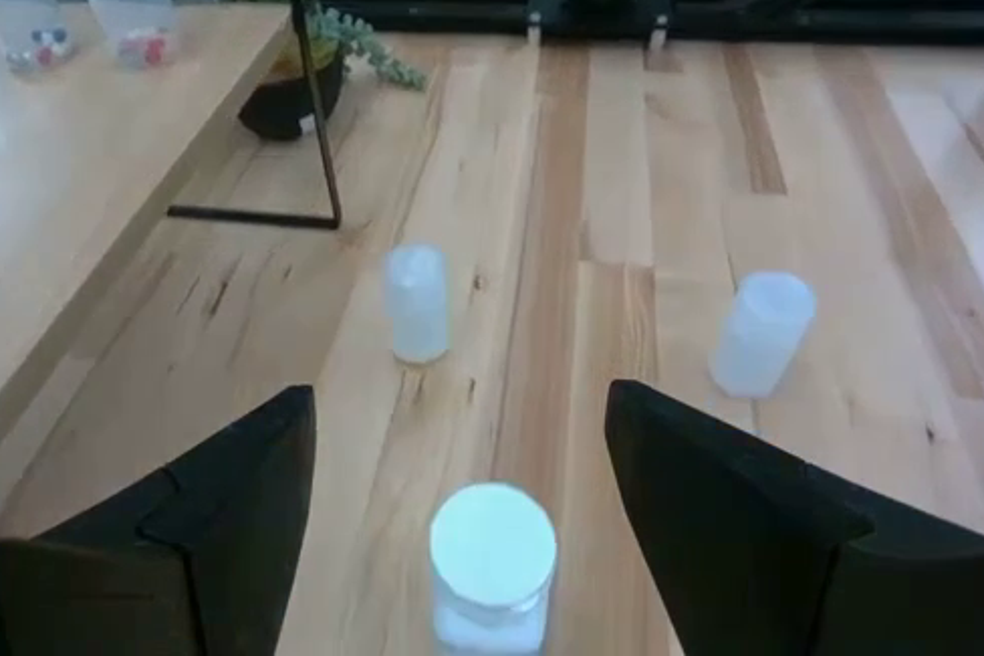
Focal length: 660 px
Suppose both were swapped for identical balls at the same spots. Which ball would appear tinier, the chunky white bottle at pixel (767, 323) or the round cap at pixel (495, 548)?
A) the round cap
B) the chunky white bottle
B
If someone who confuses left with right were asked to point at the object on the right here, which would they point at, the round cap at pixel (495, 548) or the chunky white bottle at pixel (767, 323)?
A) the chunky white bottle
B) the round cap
B
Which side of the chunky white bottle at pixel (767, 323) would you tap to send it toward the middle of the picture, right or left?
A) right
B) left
A
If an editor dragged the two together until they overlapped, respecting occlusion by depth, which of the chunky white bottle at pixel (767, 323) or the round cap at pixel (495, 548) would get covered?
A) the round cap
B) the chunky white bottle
B
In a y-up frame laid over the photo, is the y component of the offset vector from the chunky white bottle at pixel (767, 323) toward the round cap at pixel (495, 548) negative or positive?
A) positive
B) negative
B
